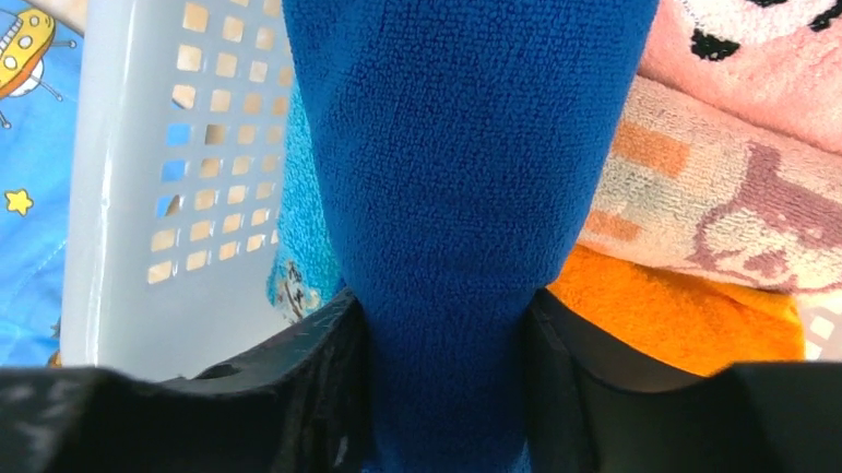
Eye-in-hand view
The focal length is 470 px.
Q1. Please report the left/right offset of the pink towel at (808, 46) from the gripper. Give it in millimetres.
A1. 106 millimetres to the right

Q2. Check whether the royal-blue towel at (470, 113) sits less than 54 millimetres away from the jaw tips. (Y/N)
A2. N

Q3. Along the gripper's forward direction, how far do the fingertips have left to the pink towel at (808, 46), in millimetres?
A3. 46 millimetres

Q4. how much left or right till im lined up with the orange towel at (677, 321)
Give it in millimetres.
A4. 80 millimetres to the right

